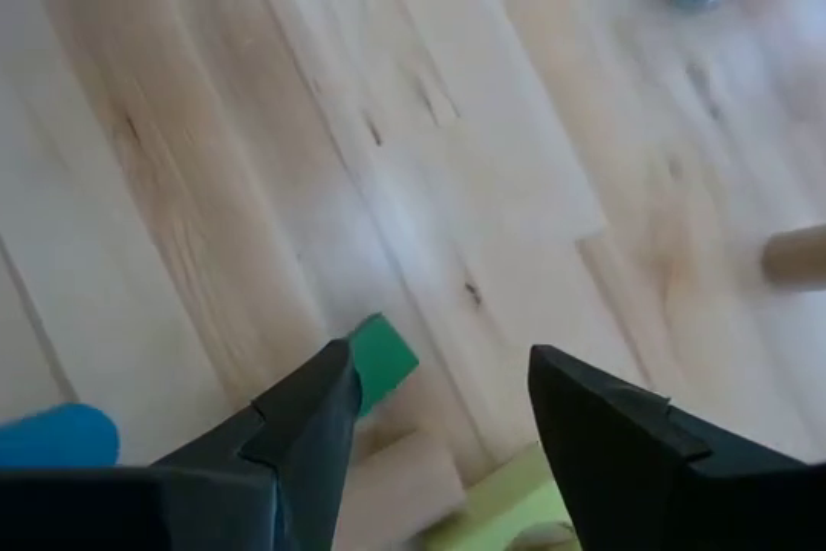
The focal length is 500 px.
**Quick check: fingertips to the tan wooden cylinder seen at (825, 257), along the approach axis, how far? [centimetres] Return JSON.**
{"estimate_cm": 10.7}

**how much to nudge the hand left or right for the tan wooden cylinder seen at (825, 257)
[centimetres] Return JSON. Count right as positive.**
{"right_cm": 17.1}

